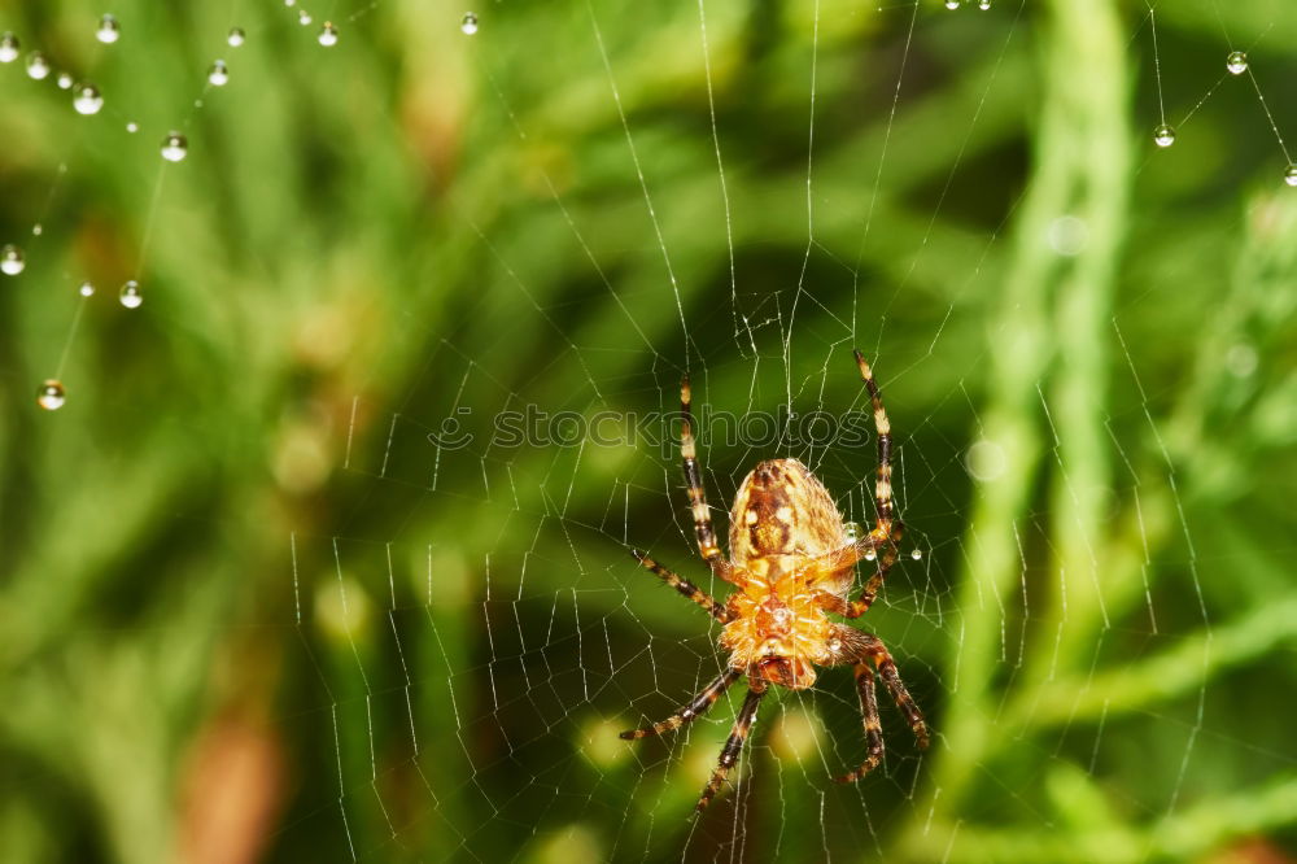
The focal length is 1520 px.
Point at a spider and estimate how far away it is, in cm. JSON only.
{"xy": [789, 589], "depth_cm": 9.3}
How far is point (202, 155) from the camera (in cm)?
7.9
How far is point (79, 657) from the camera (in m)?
0.076
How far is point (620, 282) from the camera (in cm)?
8.1
